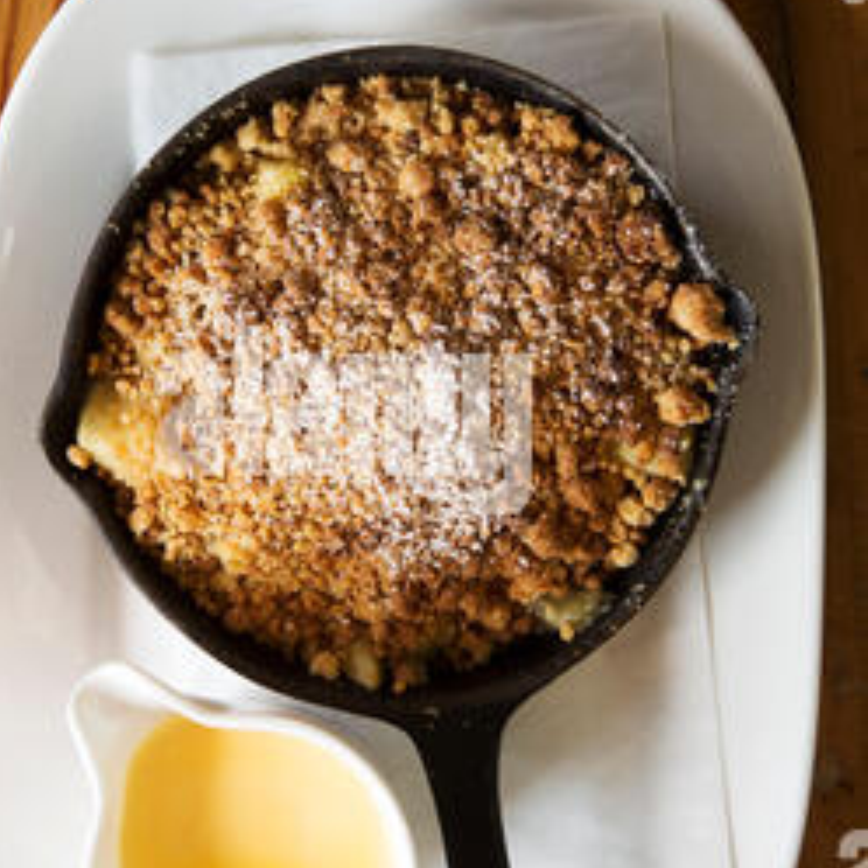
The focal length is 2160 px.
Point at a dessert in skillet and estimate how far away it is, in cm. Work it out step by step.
Location: (400, 376)
Edge pixels: (78, 467), (708, 285)
Apparent size = sqrt((708 - 78)^2 + (467 - 285)^2) = 656 px
Real size: about 14.2 cm
Distance = focal length * real size / apparent size = 2160 * 14.2 / 656 = 46.8 cm
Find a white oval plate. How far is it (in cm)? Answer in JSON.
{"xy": [54, 568], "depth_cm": 51.3}
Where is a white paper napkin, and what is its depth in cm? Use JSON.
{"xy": [582, 729], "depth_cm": 50.9}
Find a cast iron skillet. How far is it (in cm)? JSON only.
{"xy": [442, 698], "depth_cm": 47.1}
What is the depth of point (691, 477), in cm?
46.8
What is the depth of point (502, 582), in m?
0.474
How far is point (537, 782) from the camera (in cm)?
50.8
